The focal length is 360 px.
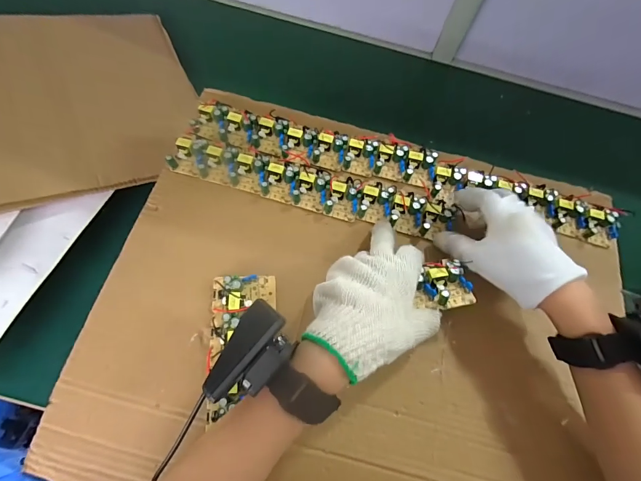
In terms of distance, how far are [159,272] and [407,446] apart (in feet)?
0.90

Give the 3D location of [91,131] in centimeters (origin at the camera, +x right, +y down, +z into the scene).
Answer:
(-35.4, -16.9, 55.4)

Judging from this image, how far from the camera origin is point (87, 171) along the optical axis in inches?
19.67

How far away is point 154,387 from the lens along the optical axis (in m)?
0.32

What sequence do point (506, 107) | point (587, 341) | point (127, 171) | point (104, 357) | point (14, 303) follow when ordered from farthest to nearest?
point (506, 107) → point (127, 171) → point (14, 303) → point (104, 357) → point (587, 341)

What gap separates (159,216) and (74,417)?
0.19 m

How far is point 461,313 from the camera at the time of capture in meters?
0.36

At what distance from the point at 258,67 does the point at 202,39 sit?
0.431ft

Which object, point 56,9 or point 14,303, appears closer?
point 14,303

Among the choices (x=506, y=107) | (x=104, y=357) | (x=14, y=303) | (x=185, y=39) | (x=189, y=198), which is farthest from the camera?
(x=185, y=39)

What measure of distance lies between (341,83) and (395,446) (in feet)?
2.52

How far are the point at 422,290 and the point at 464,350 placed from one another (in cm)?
7.6

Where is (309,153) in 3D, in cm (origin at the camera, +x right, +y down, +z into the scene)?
(-1.3, -9.9, 40.7)

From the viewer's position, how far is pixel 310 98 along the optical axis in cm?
86.6

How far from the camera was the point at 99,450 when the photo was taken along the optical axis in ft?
0.97

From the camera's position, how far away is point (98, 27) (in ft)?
2.04

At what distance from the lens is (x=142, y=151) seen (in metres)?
0.57

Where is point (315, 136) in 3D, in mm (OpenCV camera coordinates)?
(-5, -118, 406)

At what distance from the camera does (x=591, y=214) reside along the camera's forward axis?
1.313 feet

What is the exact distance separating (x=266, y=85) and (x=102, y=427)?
762 mm

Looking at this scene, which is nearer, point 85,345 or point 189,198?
point 85,345

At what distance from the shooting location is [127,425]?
303 millimetres

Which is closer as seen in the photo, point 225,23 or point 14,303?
point 14,303
